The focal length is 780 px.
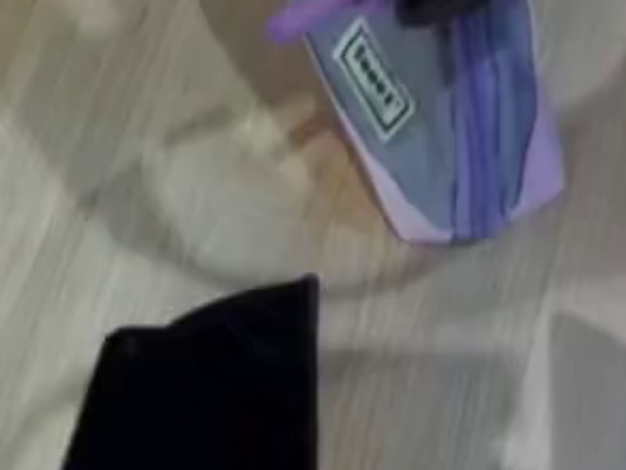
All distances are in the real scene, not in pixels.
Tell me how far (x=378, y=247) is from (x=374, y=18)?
94mm

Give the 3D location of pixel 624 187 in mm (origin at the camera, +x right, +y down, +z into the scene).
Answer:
(129, -19, 320)

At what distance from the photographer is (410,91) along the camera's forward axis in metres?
0.263

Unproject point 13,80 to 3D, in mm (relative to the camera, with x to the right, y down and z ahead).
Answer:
(-125, -65, 329)

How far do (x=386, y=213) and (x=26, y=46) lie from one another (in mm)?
168

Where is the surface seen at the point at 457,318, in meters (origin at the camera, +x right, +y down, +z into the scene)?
(0.057, 0.033, 0.308)

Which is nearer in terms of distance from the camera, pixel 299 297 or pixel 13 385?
pixel 299 297

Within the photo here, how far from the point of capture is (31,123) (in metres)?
0.325

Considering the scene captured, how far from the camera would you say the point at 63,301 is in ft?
1.011

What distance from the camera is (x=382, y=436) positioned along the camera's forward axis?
297 mm

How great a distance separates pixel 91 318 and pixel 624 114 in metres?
0.234

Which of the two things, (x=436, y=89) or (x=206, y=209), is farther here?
(x=206, y=209)

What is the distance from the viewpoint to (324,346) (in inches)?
11.99

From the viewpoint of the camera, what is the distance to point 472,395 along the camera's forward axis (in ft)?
0.986

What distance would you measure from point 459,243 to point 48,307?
16.5 cm

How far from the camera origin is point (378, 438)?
297 mm

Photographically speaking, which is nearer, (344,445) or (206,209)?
(344,445)

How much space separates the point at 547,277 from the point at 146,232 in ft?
0.531

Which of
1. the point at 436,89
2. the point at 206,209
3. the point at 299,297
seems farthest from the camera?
the point at 206,209

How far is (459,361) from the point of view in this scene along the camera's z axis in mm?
304

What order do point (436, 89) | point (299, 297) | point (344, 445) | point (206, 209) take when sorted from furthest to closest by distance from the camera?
point (206, 209) > point (344, 445) > point (436, 89) > point (299, 297)

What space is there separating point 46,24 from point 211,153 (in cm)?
9.2

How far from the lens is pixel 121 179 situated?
12.58 inches
